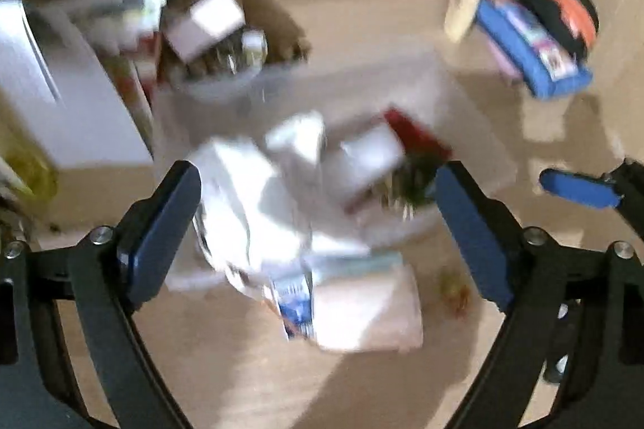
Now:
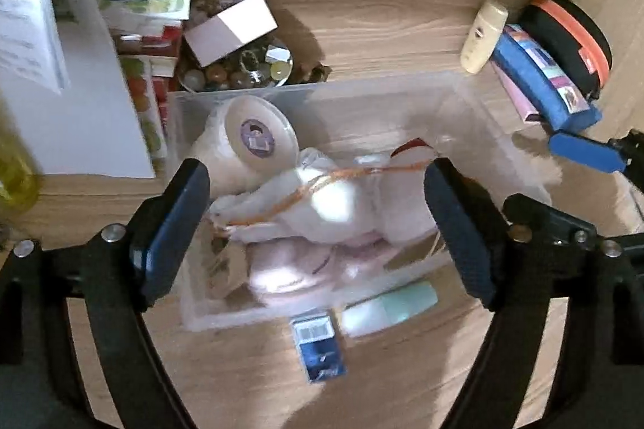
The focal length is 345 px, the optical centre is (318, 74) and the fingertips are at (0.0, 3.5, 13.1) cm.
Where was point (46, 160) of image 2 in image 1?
[60, 157]
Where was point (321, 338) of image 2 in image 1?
[299, 299]
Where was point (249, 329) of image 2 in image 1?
[236, 290]
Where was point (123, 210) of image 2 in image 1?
[131, 192]
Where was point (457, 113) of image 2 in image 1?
[439, 84]
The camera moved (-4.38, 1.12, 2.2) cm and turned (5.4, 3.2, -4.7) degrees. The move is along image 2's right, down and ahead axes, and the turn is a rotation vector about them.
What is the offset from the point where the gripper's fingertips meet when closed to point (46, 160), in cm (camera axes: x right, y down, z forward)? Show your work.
Match in image 1: (60, 157)
Lens distortion: too large to triangulate
Depth ≈ 22.4 cm
Right of the camera ≈ -23.6 cm
Down from the camera ≈ 7.4 cm
From the fingertips = (right, down, depth) - fingertips = (-23.6, 7.4, 22.4) - (0.0, 3.5, 13.1) = (-23.6, 3.9, 9.3) cm
Between the fingers? no
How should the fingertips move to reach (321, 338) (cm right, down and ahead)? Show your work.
Match in image 1: (299, 299)
Lens distortion: too large to triangulate
Depth ≈ 18.1 cm
Right of the camera ≈ 0.2 cm
Down from the camera ≈ 17.6 cm
From the fingertips = (right, down, depth) - fingertips = (0.2, 17.6, 18.1) - (0.0, 3.5, 13.1) = (0.2, 14.1, 5.0) cm
Between the fingers? no
